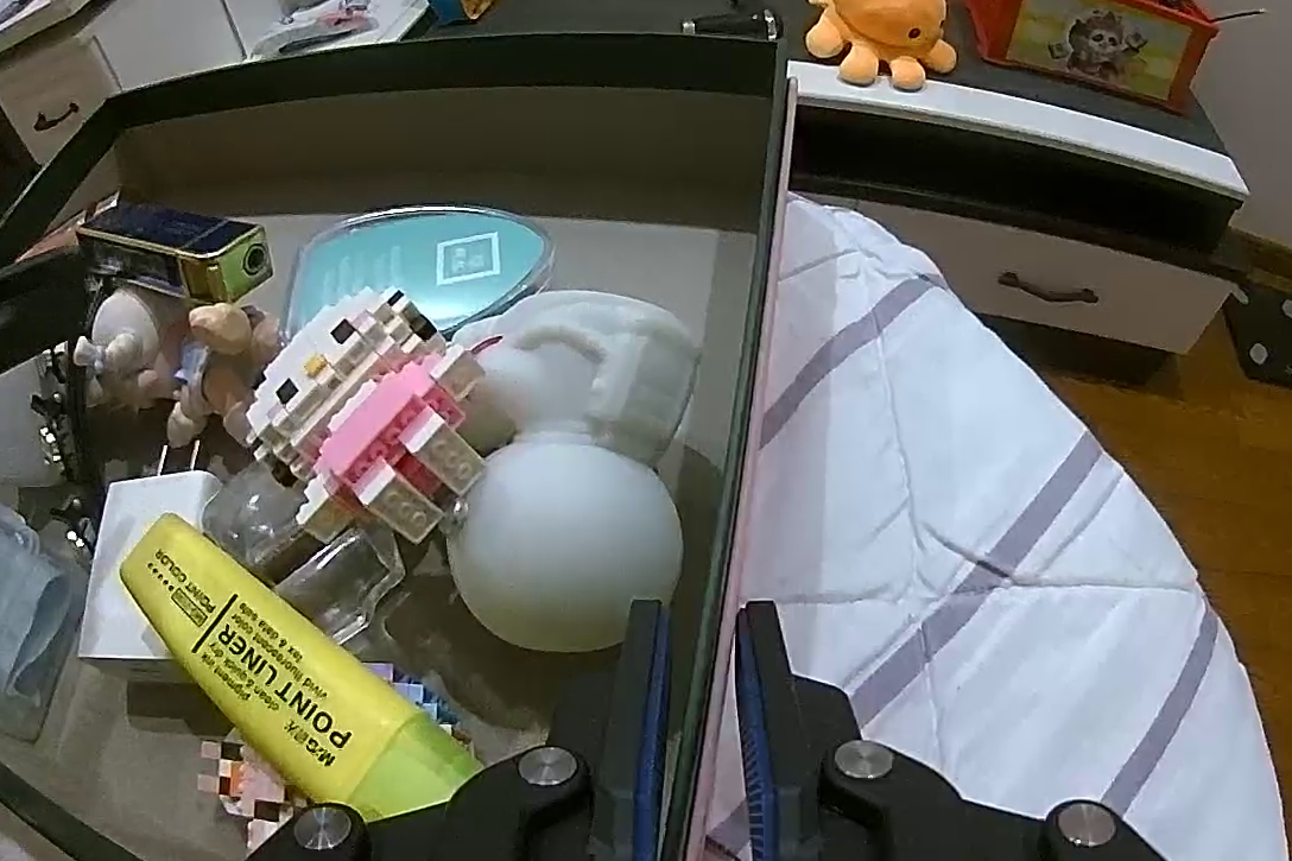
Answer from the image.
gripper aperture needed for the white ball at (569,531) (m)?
0.039 m
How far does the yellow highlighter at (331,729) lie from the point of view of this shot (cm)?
10.3 cm
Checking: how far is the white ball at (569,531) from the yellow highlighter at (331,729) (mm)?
53 mm
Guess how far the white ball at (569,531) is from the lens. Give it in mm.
120 mm
